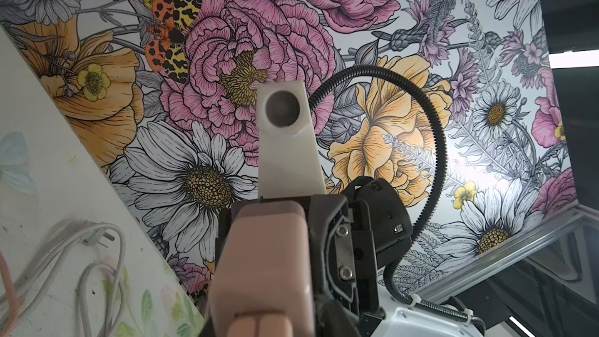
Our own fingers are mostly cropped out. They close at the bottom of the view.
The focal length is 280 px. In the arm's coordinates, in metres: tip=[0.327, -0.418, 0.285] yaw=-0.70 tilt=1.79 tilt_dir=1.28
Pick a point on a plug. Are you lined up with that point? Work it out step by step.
Plug: at (261, 278)
Going straight down, the gripper lands: below the image
Gap right in the image ≈ -0.023 m
Gap up in the image ≈ -0.023 m (as if seen from straight overhead; perspective puts the point's pixel above the landing spot)
Image right, in the arm's axes = (cos(yaw), sin(yaw)) = (cos(-0.70), sin(-0.70)) = (0.765, -0.644)
Image up, in the arm's axes = (-sin(yaw), cos(yaw)) = (0.644, 0.765)
Move = gap right × image right + gap up × image up = -0.023 × (0.765, -0.644) + (-0.023) × (0.644, 0.765) = (-0.032, -0.003) m
New position = tip + move = (0.327, -0.418) + (-0.032, -0.003) = (0.295, -0.421) m
Distance to move = √((-0.032)² + (-0.003)²) = 0.032 m
Lined up (within 0.02 m)? 0.032 ≥ 0.02, so no
